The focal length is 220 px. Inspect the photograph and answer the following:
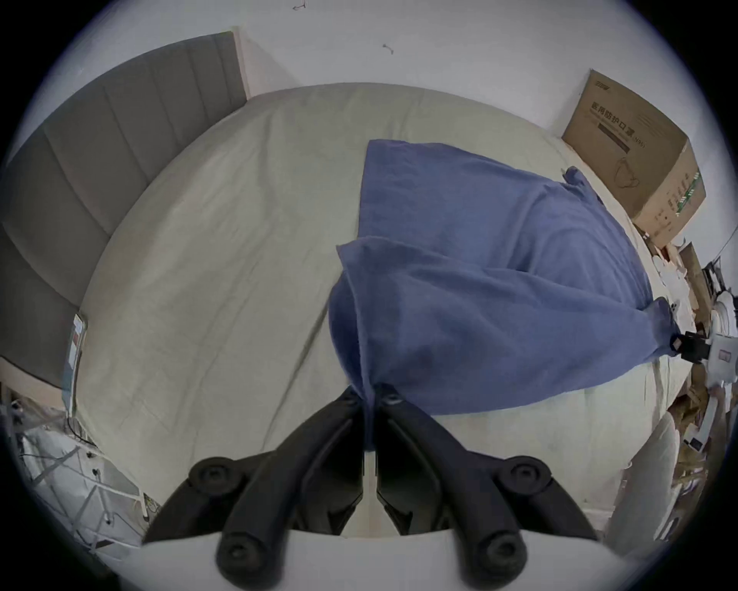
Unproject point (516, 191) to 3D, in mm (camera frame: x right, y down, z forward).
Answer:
(209, -149, 244)

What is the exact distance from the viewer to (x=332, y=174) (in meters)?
0.247

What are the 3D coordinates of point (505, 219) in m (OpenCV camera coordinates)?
(0.162, -0.092, 0.219)

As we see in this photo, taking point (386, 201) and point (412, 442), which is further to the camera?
point (386, 201)

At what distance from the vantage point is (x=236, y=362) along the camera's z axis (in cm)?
14.4

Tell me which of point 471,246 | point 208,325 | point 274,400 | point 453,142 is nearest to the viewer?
point 274,400

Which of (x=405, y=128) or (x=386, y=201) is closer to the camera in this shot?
(x=386, y=201)

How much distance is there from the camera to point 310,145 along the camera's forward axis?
0.287 m

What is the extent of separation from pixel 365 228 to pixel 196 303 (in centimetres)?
17.9

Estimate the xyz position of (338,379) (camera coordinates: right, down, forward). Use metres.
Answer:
(-0.022, 0.058, 0.145)

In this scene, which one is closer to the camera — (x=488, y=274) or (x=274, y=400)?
(x=274, y=400)

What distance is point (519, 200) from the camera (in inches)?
9.25

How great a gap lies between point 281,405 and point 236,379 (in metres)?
0.042

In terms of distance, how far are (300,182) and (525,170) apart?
40.0 centimetres

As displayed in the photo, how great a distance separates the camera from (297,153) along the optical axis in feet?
0.902

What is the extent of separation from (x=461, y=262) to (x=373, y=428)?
0.156 meters

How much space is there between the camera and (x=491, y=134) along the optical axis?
37.3 centimetres

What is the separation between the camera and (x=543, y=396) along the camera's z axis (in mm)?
140

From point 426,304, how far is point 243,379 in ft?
0.497

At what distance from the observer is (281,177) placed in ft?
0.806

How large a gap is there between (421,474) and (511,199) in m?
0.314

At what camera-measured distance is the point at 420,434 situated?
6.5 centimetres

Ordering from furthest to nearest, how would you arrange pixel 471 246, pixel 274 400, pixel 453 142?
pixel 453 142 > pixel 471 246 > pixel 274 400
